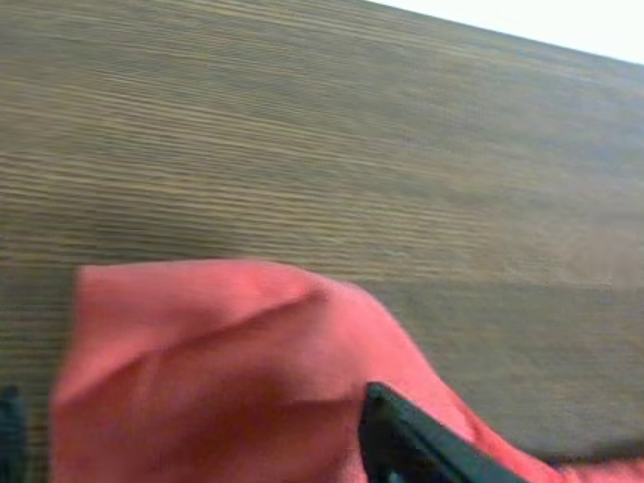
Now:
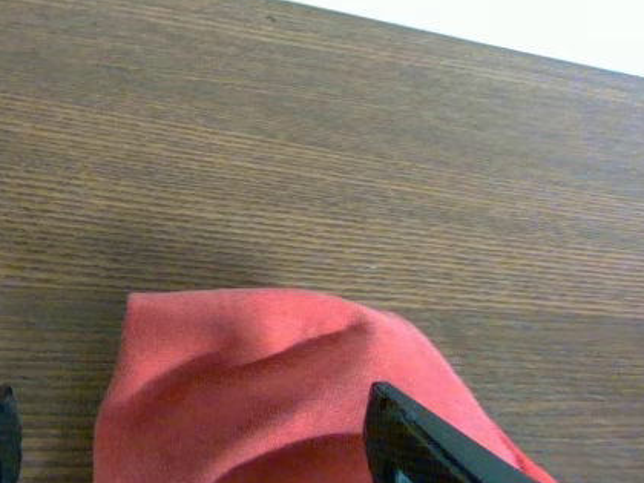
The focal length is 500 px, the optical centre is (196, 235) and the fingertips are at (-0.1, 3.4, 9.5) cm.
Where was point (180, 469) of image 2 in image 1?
[139, 446]
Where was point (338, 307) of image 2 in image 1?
[295, 277]
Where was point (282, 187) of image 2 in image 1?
[245, 162]
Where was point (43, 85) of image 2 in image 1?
out of view
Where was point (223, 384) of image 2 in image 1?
[179, 358]
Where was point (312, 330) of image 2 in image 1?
[269, 301]
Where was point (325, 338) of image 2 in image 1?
[283, 309]
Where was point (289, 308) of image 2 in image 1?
[245, 280]
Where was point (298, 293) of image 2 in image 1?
[254, 264]
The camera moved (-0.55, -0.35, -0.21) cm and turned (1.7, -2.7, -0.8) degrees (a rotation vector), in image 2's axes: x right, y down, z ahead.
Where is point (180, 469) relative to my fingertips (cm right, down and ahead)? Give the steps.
Same point in image 1: (139, 446)
Lens distortion: small
Without the rotation = (139, 446) rotated by (-1.7, 2.7, 0.8) degrees = (159, 462)
Disparity in x = 159 − 180 = -21 px
Pixels from centre = 159 − 196 = -37 px
Depth = (focal length × move right − pixels from centre × move ahead) ÷ disparity = (500 × (-0.55) − (-37) × (-0.21)) ÷ (-21) = (-275 − 7.77) ÷ (-21) = -282.77 ÷ (-21) = 13.5 cm
Right of the camera = (x − centre x) × depth ÷ focal length = (180 − 196) × 13.5 ÷ 500 = -0.4 cm
Down from the camera = (y − centre y) × depth ÷ focal length = (469 − 235) × 13.5 ÷ 500 = 6.3 cm
Offset = (right, down, depth) − fingertips = (-0.4, 6.3, 13.5) − (-0.1, 3.4, 9.5) = (-0.3, 2.9, 4.0) cm
Between the fingers? no
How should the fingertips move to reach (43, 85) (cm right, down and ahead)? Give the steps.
Same point in image 1: out of view, so can't triangulate
Depth by eye ≈ 18.0 cm
Right of the camera = (x − centre x) × depth ÷ focal length = (43 − 196) × 18.0 ÷ 500 = -5.5 cm
Down from the camera = (y − centre y) × depth ÷ focal length = (85 − 235) × 18.0 ÷ 500 = -5.4 cm
Offset = (right, down, depth) − fingertips = (-5.5, -5.4, 18.0) − (-0.1, 3.4, 9.5) = (-5.4, -8.8, 8.5) cm
Between the fingers? no
